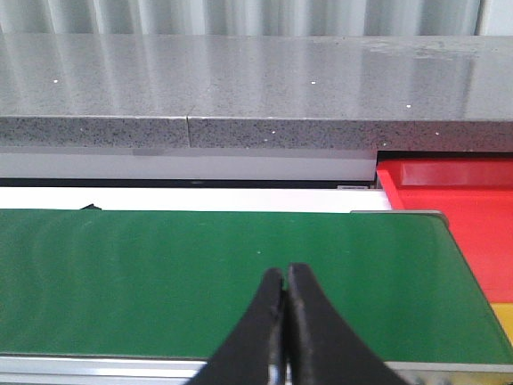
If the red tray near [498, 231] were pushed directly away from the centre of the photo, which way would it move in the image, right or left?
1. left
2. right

2

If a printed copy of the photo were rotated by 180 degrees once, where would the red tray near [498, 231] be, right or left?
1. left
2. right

1

